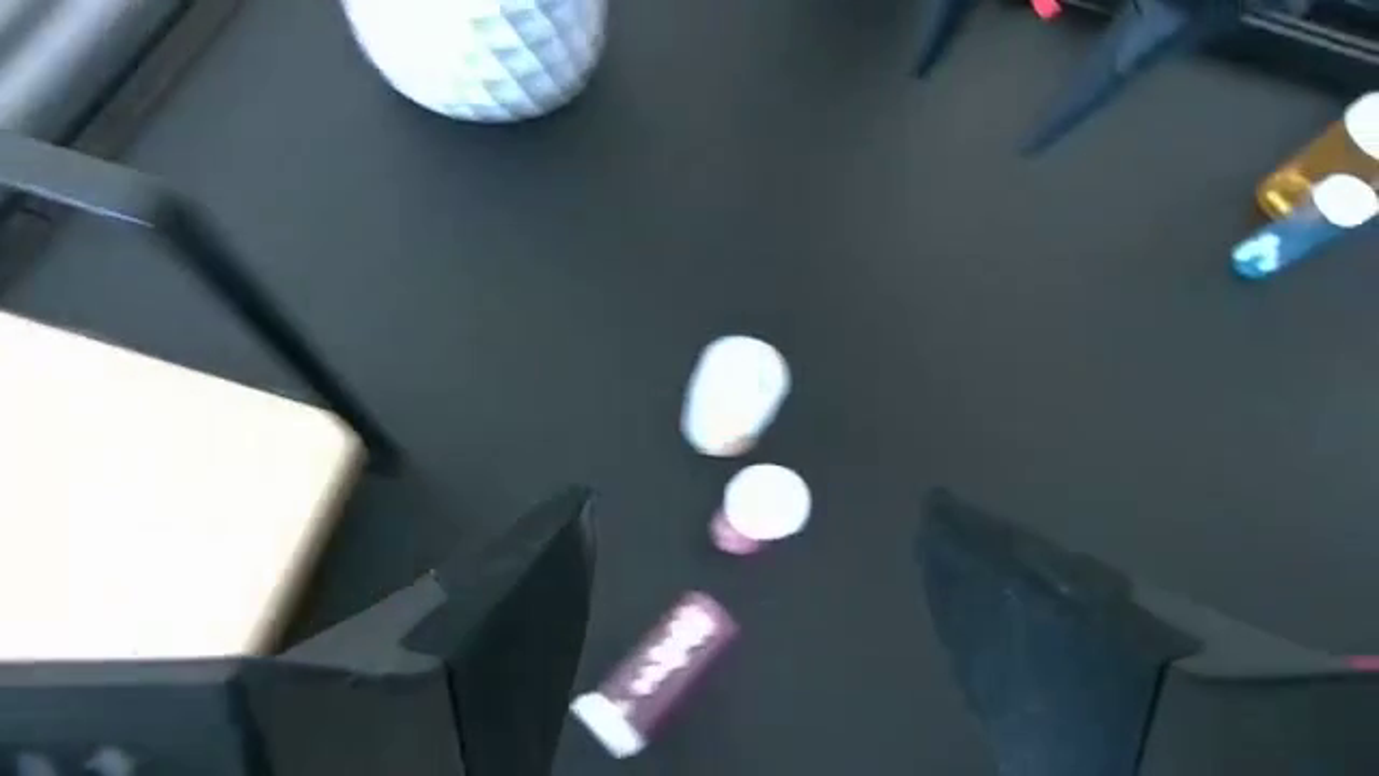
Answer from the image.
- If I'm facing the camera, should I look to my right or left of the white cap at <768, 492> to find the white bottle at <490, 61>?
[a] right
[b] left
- a
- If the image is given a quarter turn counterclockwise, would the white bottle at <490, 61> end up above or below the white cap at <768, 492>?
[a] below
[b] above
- a
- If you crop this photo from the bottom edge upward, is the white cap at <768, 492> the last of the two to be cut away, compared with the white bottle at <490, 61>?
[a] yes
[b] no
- b
